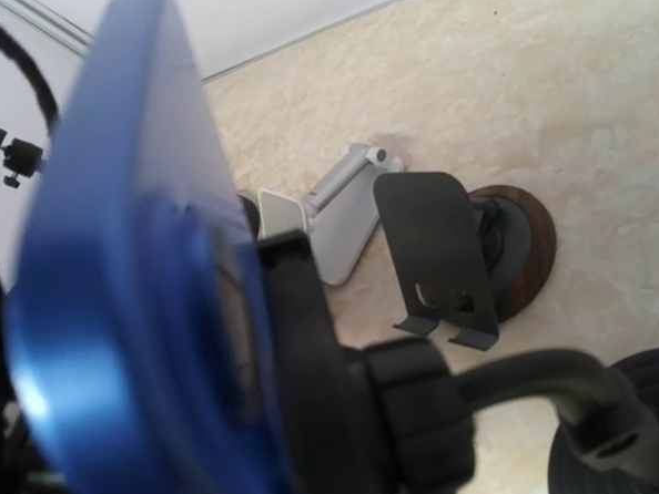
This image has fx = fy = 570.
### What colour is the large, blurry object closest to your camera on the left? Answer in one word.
Blue

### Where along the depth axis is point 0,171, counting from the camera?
~751 mm

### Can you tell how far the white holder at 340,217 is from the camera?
~455 mm

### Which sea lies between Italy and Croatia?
The Adriatic Sea

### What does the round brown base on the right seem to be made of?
It seems to be made of wood.

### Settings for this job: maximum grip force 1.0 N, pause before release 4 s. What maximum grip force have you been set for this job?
1.0 N

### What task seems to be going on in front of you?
A phone seems to be being put into or taken out of a holder.

